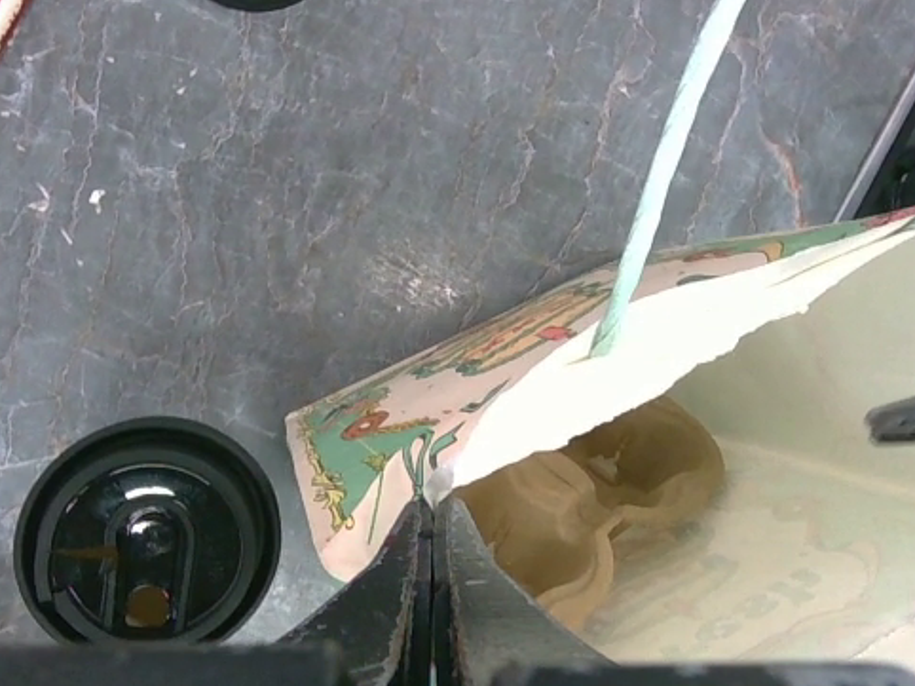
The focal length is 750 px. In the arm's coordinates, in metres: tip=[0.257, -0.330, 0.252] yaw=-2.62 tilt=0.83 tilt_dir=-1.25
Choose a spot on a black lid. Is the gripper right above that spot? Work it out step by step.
Black lid: pixel (147, 540)
Spot straight below the gripper: (398, 481)
Error right in the image ≈ -0.076 m
Error up in the image ≈ -0.029 m
Image right, in the arm's axes = (cos(yaw), sin(yaw)) = (cos(-2.62), sin(-2.62)) = (-0.867, -0.498)
Image up, in the arm's axes = (-sin(yaw), cos(yaw)) = (0.498, -0.867)
Move = error right × image right + error up × image up = -0.076 × (-0.867, -0.498) + (-0.029) × (0.498, -0.867) = (0.051, 0.063) m
Target = tip + move = (0.257, -0.330) + (0.051, 0.063) = (0.308, -0.267) m
Distance to move = √(0.051² + 0.063²) = 0.081 m
Lined up (within 0.02 m)? 0.081 ≥ 0.02, so no
